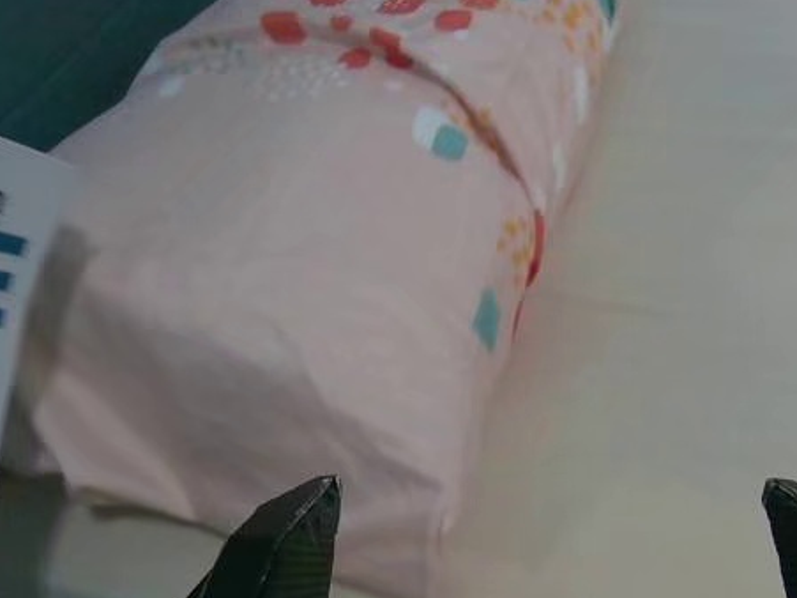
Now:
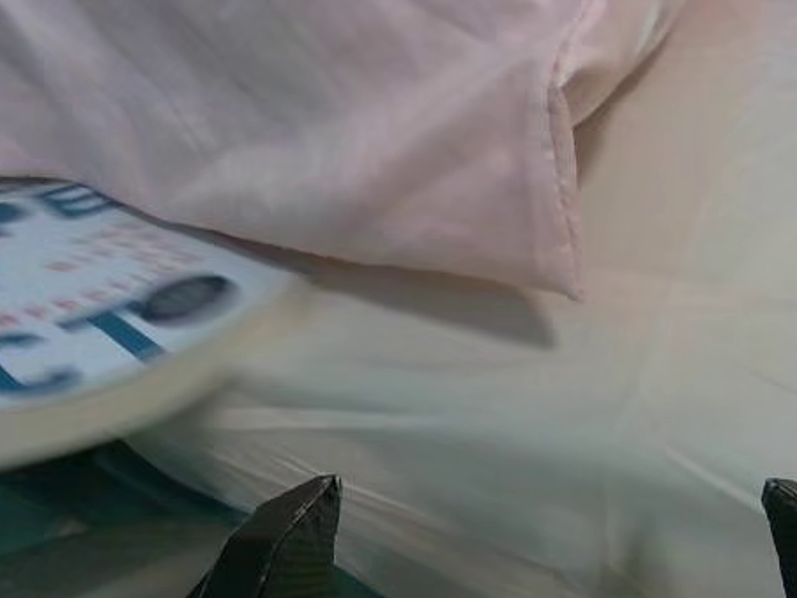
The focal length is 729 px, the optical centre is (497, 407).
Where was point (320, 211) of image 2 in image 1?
hidden
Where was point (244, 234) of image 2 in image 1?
hidden
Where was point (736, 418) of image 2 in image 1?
out of view
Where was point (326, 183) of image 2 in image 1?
hidden
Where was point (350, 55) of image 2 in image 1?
hidden
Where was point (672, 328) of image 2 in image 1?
out of view
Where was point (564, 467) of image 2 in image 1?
out of view
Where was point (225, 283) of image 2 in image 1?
hidden
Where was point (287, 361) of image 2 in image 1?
out of view
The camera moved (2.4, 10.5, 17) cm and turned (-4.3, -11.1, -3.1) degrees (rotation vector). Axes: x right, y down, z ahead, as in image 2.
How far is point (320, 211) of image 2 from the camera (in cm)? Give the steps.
In image 1: hidden, so can't triangulate
Depth by eye ≈ 22.0 cm
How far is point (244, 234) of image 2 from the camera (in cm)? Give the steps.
In image 1: hidden, so can't triangulate
Depth by eye ≈ 25.8 cm
